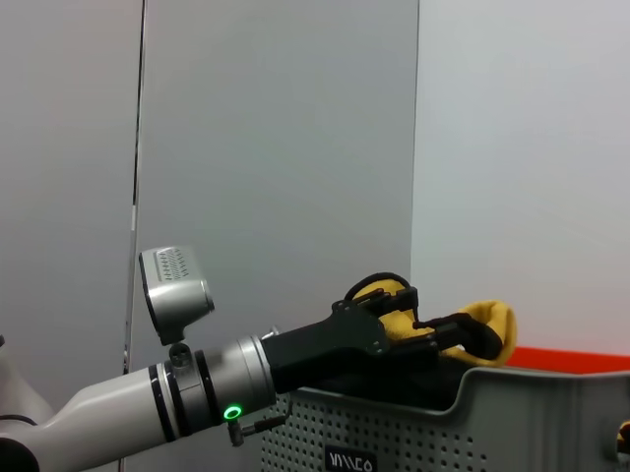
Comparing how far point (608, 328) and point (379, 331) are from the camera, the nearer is point (379, 331).
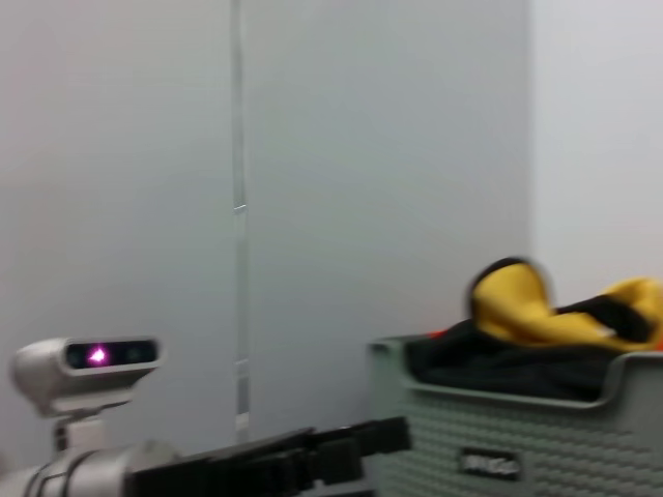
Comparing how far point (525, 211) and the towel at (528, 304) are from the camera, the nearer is the towel at (528, 304).
